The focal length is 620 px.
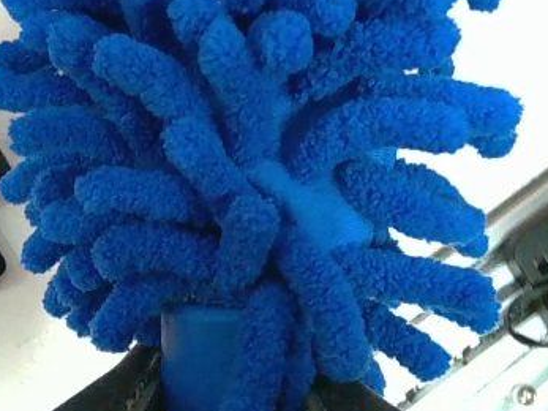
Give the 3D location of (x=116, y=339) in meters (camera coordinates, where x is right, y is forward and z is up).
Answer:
(-0.029, 0.110, -0.024)

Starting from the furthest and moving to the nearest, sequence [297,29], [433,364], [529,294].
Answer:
[529,294] → [433,364] → [297,29]

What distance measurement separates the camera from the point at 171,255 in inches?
4.08

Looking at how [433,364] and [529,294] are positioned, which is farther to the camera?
[529,294]

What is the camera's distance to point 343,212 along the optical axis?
0.111m

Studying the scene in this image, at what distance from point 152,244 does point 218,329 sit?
18mm

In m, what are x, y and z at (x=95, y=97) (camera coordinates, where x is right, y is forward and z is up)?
(-0.030, 0.104, 0.018)

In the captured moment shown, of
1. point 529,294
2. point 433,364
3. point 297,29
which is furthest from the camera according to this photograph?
point 529,294

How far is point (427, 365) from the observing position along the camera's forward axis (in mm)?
115

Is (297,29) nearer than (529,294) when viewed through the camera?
Yes

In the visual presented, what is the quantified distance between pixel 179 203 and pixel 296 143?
0.022 meters

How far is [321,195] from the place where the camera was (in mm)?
109

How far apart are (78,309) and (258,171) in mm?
47

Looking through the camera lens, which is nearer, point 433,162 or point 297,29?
point 297,29

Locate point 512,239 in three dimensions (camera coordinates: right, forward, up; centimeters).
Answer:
(11.3, 30.2, -1.7)

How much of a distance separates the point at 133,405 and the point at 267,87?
53 millimetres

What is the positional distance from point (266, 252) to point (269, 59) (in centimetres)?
3.0

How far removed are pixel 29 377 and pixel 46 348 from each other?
15 millimetres

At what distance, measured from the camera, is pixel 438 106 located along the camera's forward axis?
0.341ft

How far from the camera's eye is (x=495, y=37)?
12.27 inches

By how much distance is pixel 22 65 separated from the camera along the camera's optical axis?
112 mm

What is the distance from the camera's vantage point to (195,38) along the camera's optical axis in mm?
96

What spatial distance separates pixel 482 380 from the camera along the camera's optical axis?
0.296 metres
